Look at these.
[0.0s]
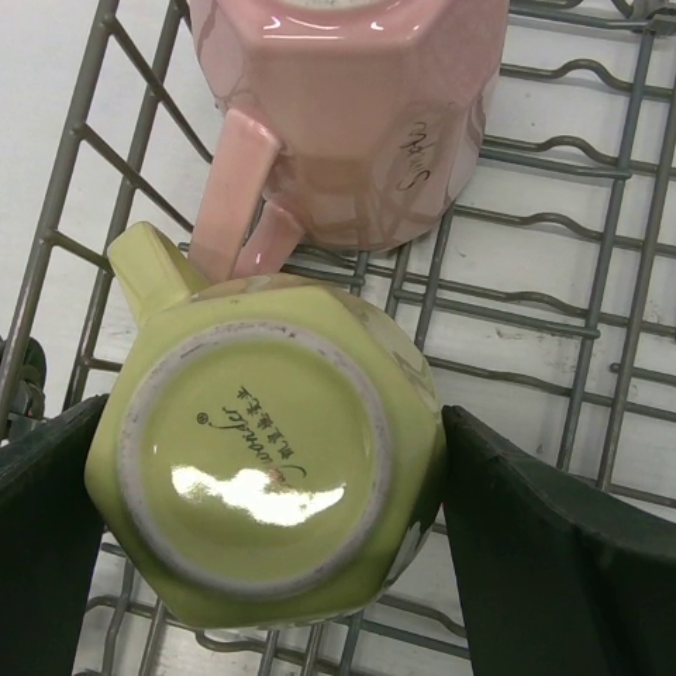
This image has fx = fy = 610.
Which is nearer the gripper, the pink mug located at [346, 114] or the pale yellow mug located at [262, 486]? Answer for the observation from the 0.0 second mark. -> the pale yellow mug
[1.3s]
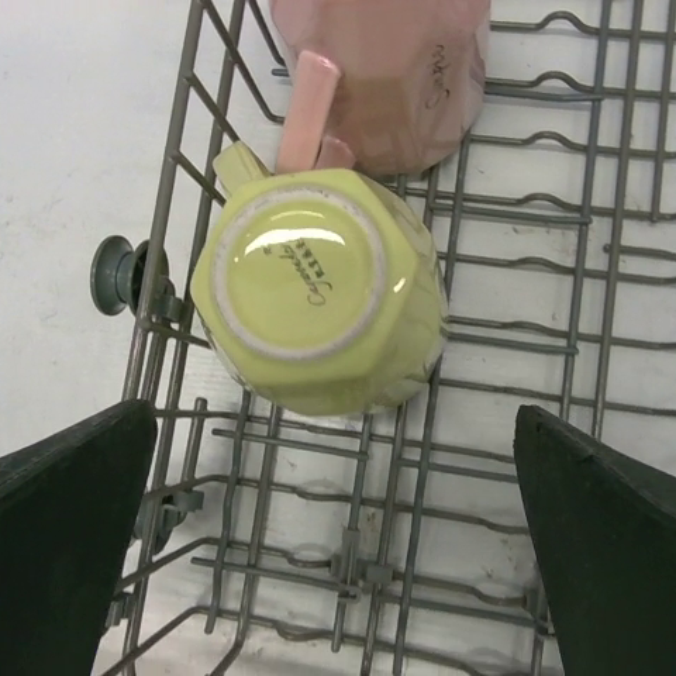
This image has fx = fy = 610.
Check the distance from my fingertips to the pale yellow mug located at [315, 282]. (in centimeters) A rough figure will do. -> approx. 4 centimeters
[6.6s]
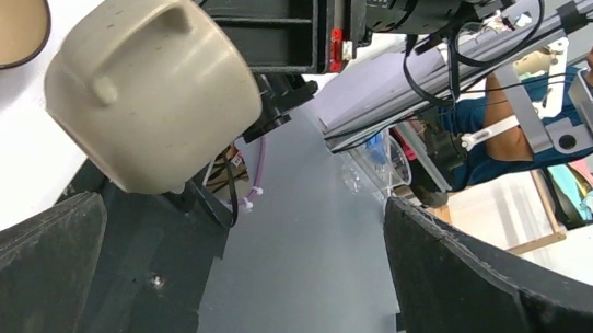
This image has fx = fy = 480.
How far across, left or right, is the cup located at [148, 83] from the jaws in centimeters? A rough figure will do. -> left 3 centimeters
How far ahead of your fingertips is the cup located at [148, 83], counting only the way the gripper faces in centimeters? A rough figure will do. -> approx. 2 centimeters
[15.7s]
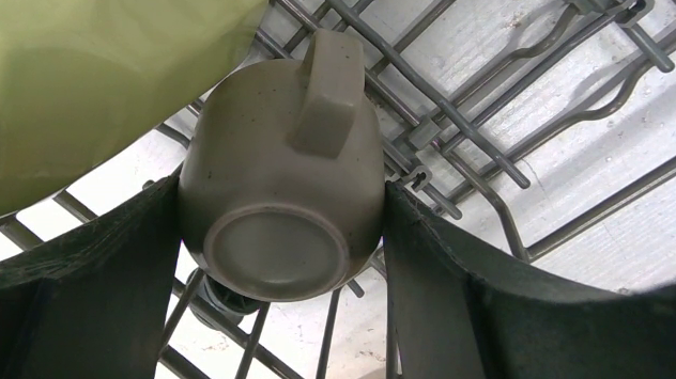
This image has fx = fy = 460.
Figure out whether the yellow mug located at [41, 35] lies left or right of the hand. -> left
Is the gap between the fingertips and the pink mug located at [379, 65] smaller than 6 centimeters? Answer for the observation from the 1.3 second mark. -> no
